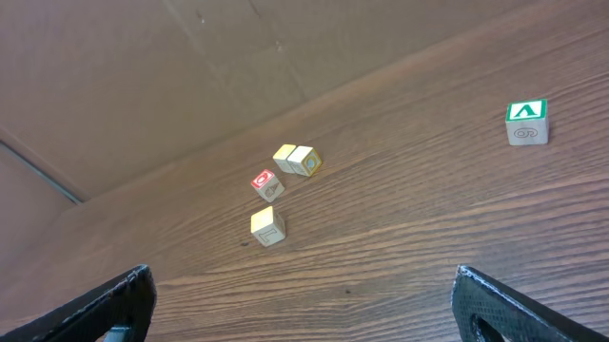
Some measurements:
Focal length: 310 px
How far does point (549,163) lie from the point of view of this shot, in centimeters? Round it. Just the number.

27

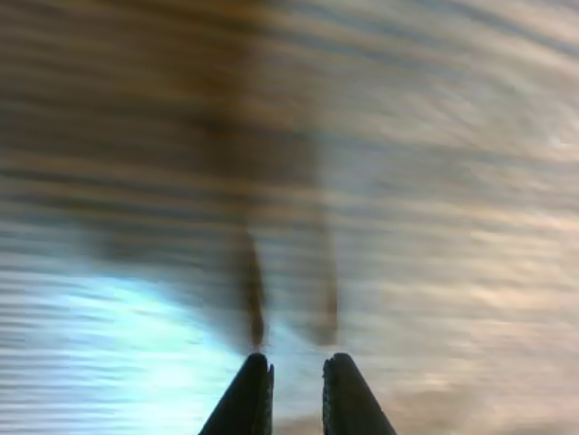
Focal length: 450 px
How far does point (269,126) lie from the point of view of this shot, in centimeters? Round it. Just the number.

7

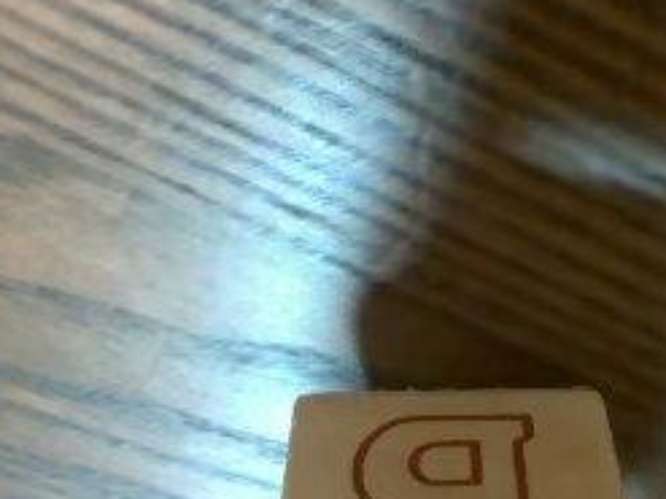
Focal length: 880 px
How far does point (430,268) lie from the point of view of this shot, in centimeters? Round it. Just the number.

9

